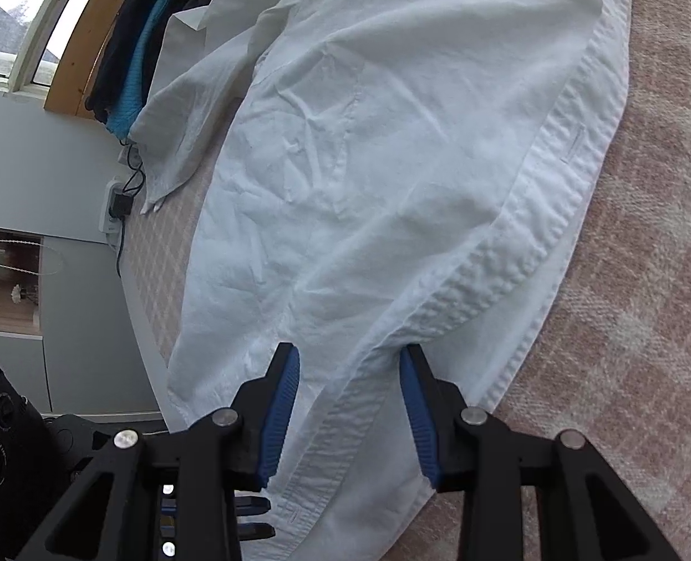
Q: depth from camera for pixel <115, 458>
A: 57 millimetres
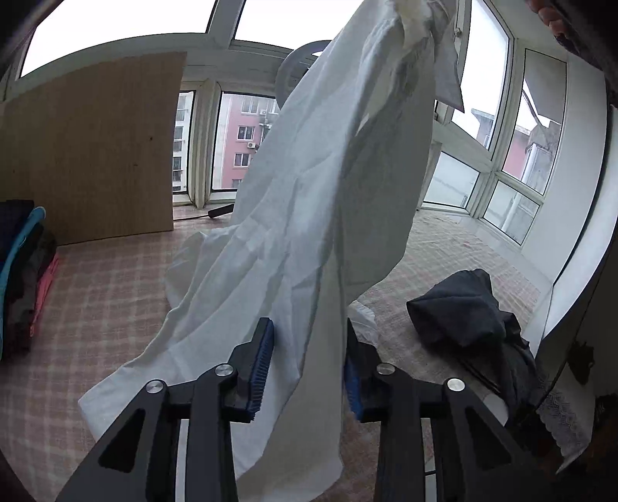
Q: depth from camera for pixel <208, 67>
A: 342 millimetres
